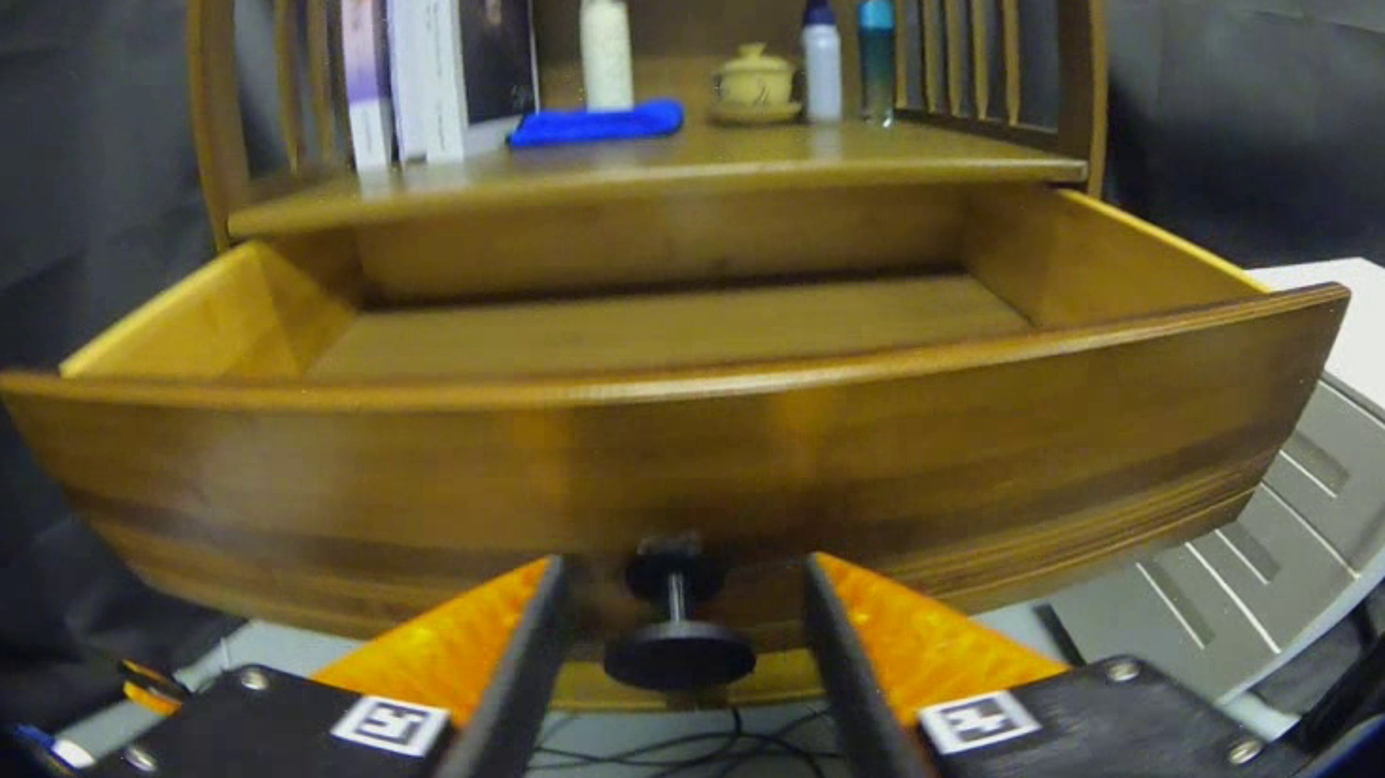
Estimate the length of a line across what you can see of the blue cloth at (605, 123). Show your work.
True size ≈ 14.4 cm
Edge pixels: (509, 132), (683, 116)
Apparent size = sqrt((683 - 509)^2 + (132 - 116)^2) = 175 px
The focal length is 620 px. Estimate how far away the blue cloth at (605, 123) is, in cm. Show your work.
Depth = focal length * true size / apparent size = 620 * 14.4 / 175 = 51.0 cm
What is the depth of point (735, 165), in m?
0.323
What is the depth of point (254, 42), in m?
0.723
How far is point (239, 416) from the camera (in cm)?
12.7
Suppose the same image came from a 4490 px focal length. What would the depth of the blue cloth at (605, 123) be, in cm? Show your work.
Depth = focal length * true size / apparent size = 4490 * 14.4 / 175 = 369.5 cm
